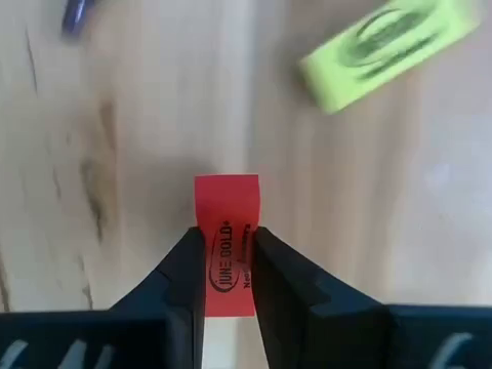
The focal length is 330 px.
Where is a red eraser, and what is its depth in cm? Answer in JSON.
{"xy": [226, 241], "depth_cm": 10.0}
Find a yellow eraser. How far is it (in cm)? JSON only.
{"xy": [390, 50], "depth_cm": 9.9}
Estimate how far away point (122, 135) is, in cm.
11.4
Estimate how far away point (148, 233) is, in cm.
12.2
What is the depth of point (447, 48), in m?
0.105
